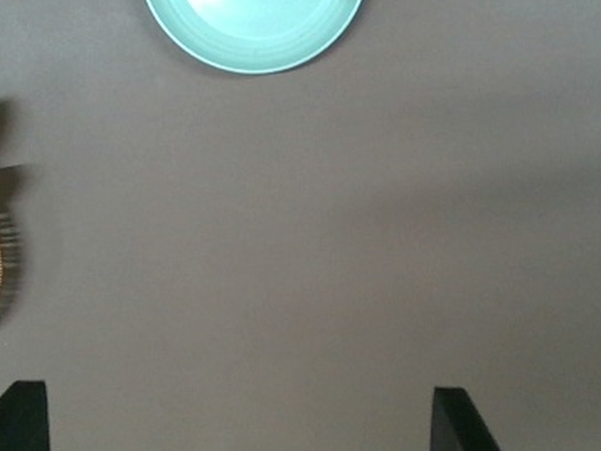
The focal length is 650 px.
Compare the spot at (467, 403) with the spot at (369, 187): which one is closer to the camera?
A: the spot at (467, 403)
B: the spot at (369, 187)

A

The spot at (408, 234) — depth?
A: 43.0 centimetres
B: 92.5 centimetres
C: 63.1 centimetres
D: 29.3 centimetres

C

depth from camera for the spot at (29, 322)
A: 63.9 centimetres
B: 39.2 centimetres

A

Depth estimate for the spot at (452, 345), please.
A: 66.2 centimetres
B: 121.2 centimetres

A

